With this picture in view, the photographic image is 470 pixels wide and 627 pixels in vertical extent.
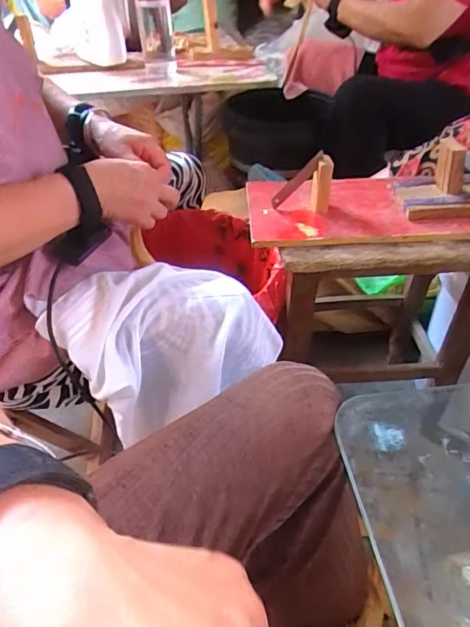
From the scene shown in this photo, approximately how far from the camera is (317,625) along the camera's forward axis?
1.671 ft

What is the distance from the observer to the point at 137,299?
0.531 metres

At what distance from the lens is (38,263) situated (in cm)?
53.3

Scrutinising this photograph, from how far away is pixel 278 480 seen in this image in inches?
14.77

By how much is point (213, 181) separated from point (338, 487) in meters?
1.247

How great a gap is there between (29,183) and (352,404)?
1.250 feet

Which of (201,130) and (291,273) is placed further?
(201,130)

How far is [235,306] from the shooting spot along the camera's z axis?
54.3cm

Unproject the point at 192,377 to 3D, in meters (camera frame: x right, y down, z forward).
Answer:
(-0.050, 0.073, 0.553)

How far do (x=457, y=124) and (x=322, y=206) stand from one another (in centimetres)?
59.1

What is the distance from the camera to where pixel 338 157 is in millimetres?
1337

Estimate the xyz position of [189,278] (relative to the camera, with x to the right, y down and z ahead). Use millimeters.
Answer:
(-52, -40, 549)

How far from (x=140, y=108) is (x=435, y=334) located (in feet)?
3.427

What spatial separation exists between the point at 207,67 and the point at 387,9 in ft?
1.473

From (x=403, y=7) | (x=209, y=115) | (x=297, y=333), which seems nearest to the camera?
(x=297, y=333)

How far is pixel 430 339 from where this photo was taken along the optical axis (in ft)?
3.220

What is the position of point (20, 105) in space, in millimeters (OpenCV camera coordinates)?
(-244, -237, 547)

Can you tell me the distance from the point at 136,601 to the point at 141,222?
0.490m

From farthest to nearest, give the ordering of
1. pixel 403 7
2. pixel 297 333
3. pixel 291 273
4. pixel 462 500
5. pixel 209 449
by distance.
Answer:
pixel 403 7
pixel 462 500
pixel 297 333
pixel 291 273
pixel 209 449

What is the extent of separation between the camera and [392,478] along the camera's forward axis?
35.9 cm

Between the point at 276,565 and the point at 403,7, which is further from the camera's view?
the point at 403,7

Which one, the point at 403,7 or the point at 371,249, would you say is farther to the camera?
the point at 403,7

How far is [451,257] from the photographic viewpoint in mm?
644
